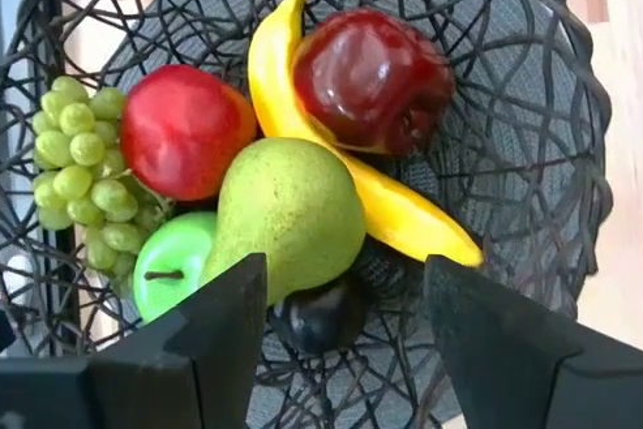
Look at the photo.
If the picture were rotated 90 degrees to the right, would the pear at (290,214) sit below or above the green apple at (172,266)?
below
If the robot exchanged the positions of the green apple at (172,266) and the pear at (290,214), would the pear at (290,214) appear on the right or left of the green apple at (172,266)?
left
